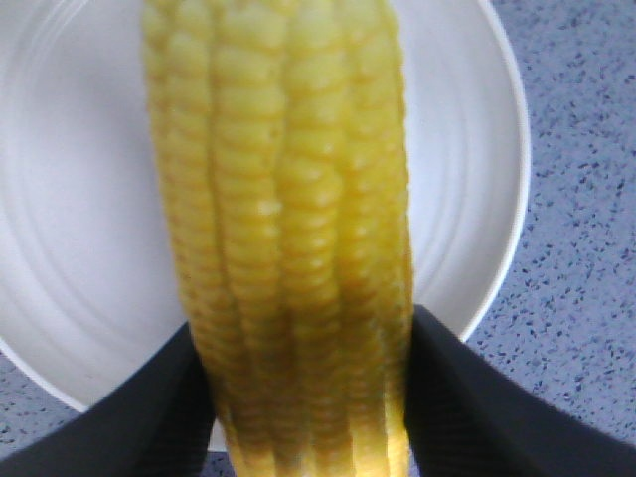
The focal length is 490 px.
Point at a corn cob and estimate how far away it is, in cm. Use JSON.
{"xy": [276, 108], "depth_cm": 7.3}
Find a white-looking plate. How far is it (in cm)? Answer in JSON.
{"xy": [89, 305], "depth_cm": 18.9}
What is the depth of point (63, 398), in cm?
17.3
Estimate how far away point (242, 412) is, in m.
0.099
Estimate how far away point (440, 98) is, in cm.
17.1
